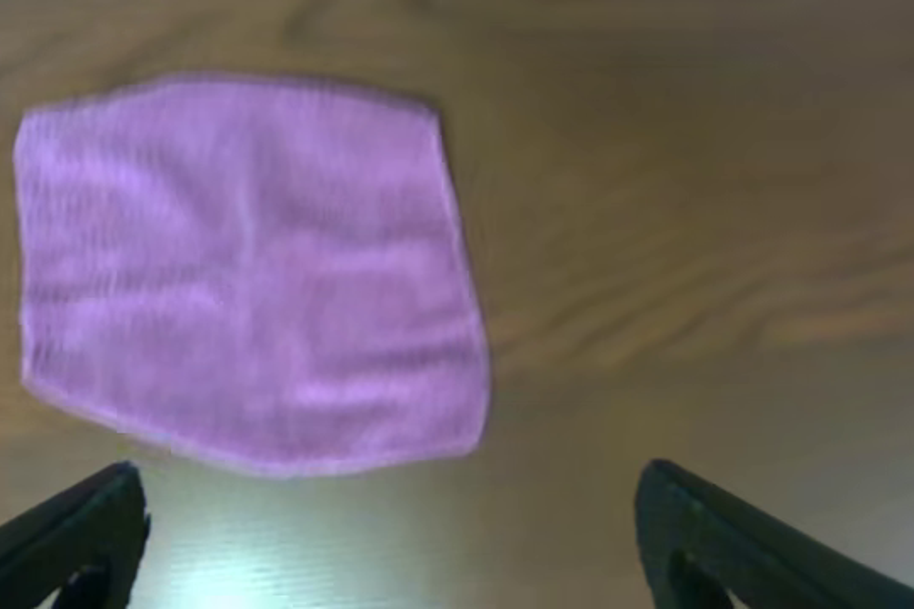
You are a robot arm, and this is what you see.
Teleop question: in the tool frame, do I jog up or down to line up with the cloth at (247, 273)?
down
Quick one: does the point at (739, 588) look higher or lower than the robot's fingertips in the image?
lower
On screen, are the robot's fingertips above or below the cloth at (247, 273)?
below
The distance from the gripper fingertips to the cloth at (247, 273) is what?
0.297 m
